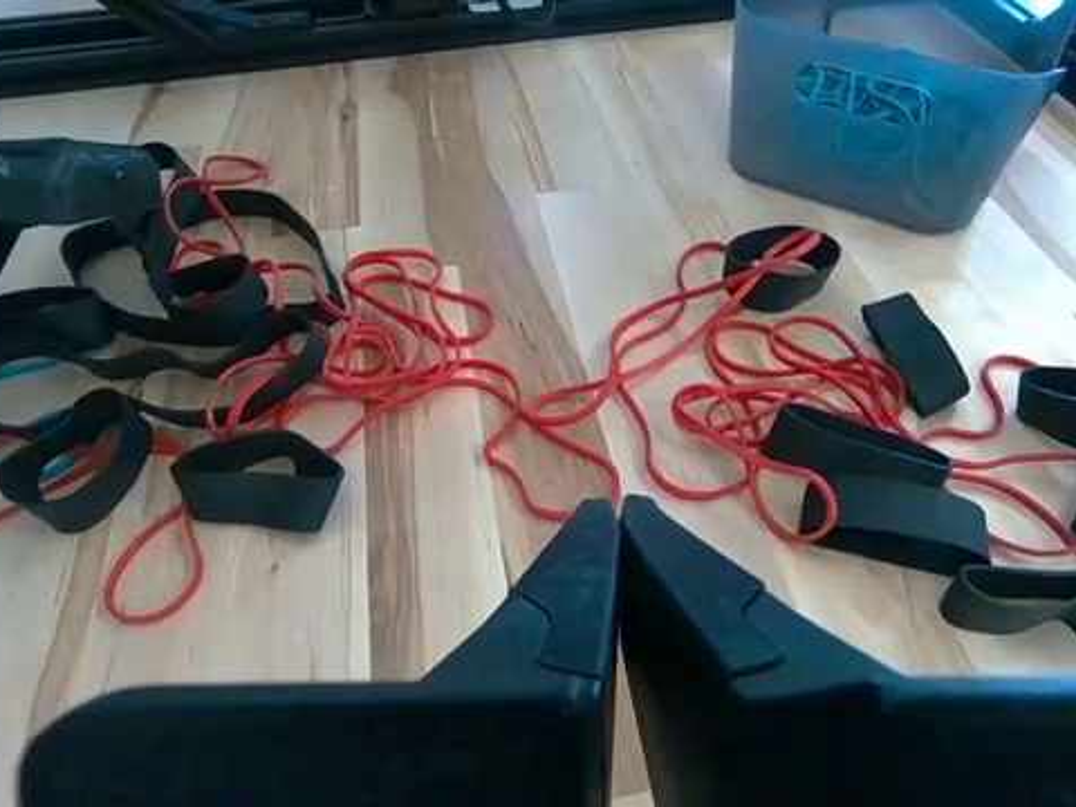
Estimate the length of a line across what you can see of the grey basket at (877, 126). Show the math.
Actual size ≈ 12.7 cm
Opposite edges: (731, 116), (1036, 116)
Size in pixels = 1036 − 731 = 305 px
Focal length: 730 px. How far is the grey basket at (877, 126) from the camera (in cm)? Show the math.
Depth = focal length × actual size ÷ size in pixels = 730 × 12.7 ÷ 305 = 30.4 cm
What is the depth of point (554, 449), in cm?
26.6
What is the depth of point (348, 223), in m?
0.36
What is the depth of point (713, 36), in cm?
48.2
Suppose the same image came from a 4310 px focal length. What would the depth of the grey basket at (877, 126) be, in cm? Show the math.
Depth = focal length × actual size ÷ size in pixels = 4310 × 12.7 ÷ 305 = 179.5 cm
